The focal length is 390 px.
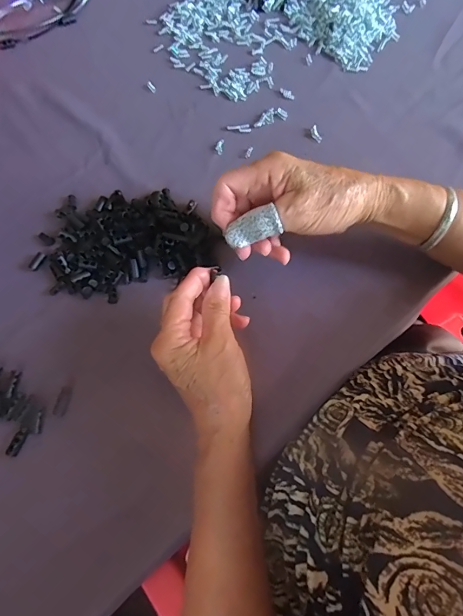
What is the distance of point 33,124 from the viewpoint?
46.3cm

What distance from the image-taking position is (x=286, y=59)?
1.573 ft

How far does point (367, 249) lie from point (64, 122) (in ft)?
1.207

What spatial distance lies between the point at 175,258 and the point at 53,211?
5.85 inches

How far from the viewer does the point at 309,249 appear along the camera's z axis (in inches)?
14.25

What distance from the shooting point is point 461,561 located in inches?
7.03

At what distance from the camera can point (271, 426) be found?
1.127ft

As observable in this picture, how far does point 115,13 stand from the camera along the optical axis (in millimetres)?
525

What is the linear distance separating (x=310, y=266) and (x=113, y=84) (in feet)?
1.087

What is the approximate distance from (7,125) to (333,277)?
1.364 feet

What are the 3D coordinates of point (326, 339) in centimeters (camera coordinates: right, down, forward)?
(8.9, 3.0, 36.2)

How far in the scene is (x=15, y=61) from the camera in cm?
50.5

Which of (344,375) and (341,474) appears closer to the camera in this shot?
(341,474)

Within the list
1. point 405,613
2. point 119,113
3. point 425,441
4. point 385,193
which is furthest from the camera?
point 119,113

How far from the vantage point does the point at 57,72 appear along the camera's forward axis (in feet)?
1.603

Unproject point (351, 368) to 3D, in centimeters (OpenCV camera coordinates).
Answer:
(11.1, 5.7, 35.4)

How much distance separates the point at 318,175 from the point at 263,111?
0.669 ft

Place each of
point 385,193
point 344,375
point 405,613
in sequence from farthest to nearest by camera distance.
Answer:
1. point 344,375
2. point 385,193
3. point 405,613

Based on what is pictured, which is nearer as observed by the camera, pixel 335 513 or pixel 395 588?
pixel 395 588

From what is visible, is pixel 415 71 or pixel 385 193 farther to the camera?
pixel 415 71

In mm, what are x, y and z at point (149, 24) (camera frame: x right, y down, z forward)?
(-106, -366, 519)

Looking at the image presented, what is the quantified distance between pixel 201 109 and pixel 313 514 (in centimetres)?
43.2

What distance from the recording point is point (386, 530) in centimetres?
22.3
